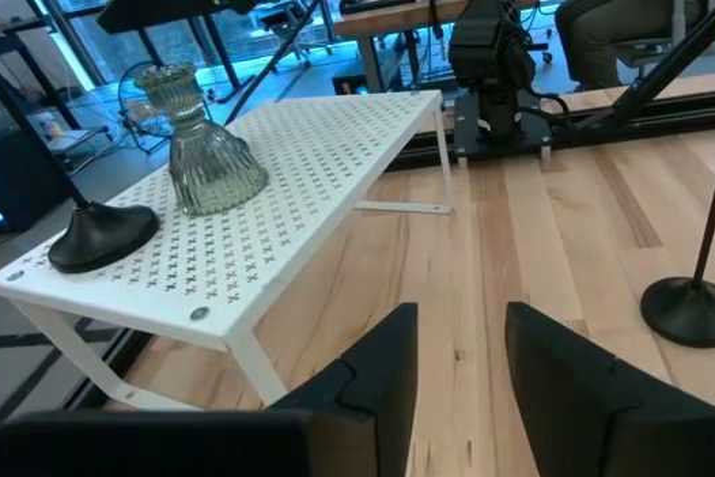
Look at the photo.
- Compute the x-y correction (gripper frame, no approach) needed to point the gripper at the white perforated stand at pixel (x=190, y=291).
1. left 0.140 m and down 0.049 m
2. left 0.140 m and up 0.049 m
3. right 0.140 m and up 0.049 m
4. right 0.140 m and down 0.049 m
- 1. left 0.140 m and down 0.049 m
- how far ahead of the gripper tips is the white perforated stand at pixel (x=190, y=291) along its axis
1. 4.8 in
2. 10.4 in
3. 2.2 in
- 1. 4.8 in
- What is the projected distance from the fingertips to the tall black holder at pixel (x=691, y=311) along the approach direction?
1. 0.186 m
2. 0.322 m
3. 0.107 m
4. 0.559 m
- 1. 0.186 m
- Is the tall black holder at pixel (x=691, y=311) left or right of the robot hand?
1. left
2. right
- 2. right
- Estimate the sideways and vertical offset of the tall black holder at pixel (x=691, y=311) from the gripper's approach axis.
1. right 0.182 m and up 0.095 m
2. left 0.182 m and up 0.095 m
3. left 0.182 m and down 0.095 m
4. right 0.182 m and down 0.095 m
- 4. right 0.182 m and down 0.095 m
